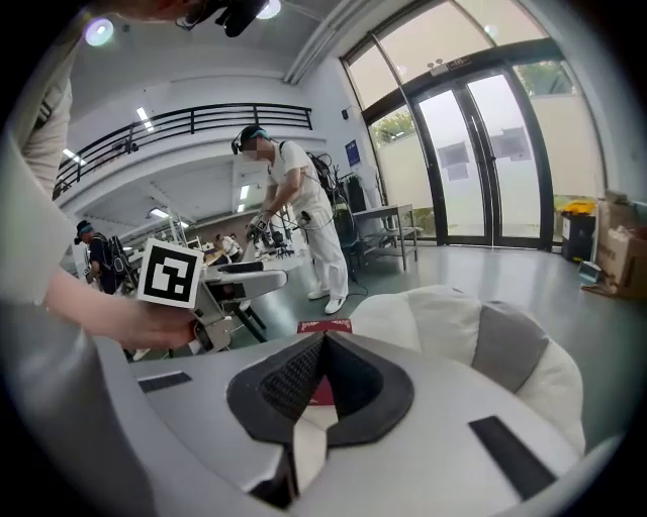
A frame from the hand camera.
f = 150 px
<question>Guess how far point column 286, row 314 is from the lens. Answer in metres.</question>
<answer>In camera coordinates, point column 286, row 314 has a depth of 1.454 metres.</answer>
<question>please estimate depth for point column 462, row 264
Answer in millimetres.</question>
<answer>In this image, the depth of point column 462, row 264 is roughly 1416 millimetres.</answer>
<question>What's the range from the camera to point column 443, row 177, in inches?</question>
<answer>From the lens, point column 443, row 177 is about 70.8 inches away.</answer>
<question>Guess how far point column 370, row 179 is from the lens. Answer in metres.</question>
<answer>Seen from the camera, point column 370, row 179 lies at a depth of 2.336 metres.</answer>
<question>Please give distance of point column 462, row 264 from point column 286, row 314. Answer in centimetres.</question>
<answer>Going straight from point column 462, row 264 to point column 286, row 314 covers 203.5 centimetres.</answer>
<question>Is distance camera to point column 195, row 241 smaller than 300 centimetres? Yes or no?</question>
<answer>no</answer>
